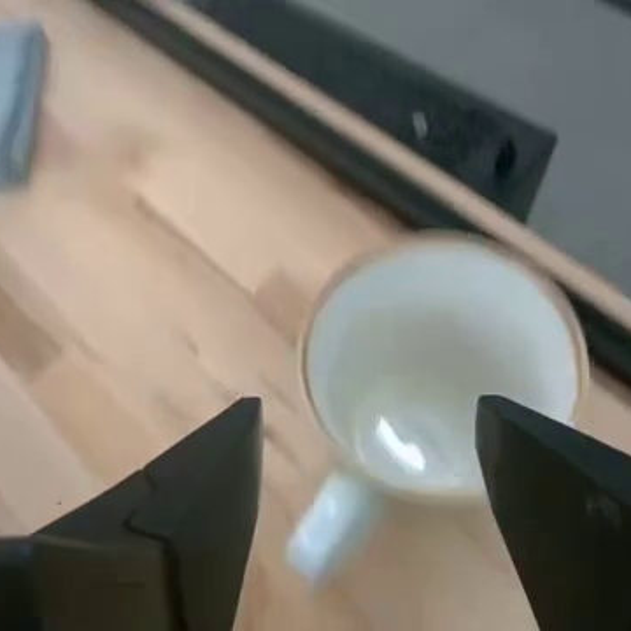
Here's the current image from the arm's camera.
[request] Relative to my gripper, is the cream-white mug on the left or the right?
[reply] right
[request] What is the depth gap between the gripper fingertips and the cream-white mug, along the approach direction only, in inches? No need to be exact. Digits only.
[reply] 3
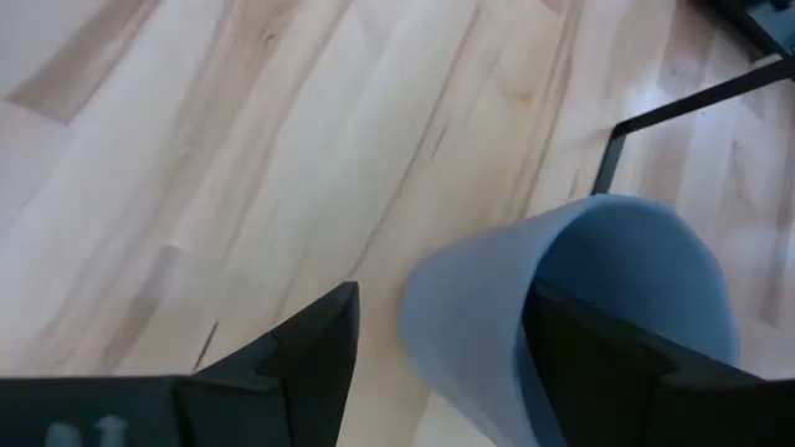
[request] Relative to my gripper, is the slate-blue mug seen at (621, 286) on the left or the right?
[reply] right
